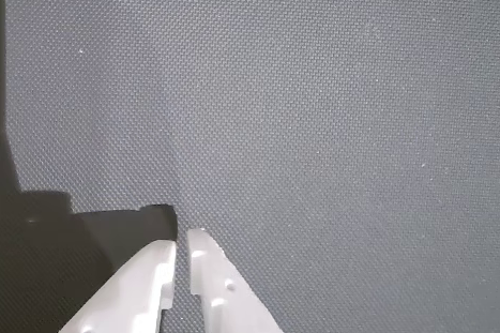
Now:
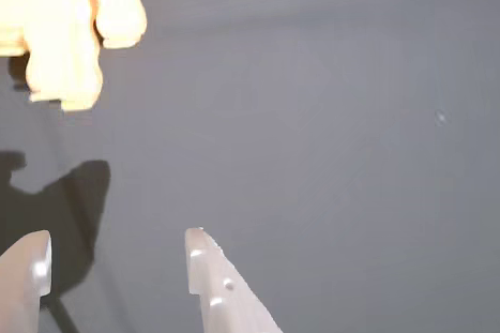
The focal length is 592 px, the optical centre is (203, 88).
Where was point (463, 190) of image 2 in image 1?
out of view
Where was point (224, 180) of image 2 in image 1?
out of view
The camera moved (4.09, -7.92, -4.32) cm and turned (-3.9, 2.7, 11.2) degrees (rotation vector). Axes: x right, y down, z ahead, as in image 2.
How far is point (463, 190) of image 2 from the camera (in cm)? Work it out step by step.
Match in image 1: out of view, so can't triangulate
Depth ≈ 17.9 cm
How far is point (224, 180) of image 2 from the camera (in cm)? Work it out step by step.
Match in image 1: out of view, so can't triangulate
Depth ≈ 17.1 cm
